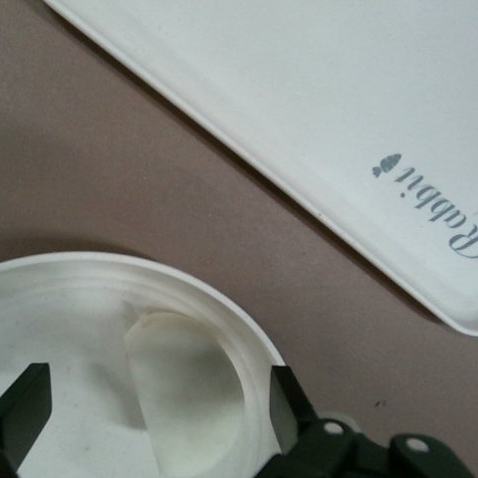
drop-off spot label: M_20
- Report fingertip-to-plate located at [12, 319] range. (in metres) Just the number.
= 0.069
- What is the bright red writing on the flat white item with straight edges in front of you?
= The writing isn't red; it is grey and reads "Rabbit".
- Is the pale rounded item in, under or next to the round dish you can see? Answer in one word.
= In
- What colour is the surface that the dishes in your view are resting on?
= Dull brown
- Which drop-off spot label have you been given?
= The drop-off spot label is M_20.
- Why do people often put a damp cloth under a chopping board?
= It stops the board from sliding around while they cut.
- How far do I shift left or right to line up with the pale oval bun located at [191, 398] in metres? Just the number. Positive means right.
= 0.013
